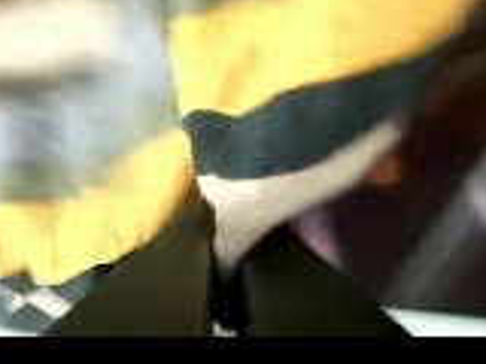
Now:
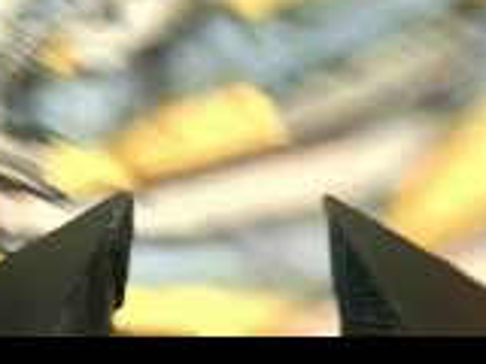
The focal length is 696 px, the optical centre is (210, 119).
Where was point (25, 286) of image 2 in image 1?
on the gripper
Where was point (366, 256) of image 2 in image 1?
on the gripper
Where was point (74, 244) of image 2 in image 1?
on the gripper
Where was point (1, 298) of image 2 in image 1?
on the gripper
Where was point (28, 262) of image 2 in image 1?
on the gripper
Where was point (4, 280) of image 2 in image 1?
on the gripper
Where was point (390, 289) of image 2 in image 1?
on the gripper
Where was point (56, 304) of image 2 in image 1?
on the gripper
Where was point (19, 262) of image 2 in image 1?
on the gripper
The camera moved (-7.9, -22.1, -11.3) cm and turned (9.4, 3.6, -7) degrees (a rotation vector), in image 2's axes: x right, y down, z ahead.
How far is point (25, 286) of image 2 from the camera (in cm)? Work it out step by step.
In image 1: it moves with the camera, so can't triangulate
Depth by eye ~ 14.1 cm
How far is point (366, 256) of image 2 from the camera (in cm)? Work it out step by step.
In image 1: it moves with the camera, so can't triangulate
Depth by eye ~ 16.6 cm
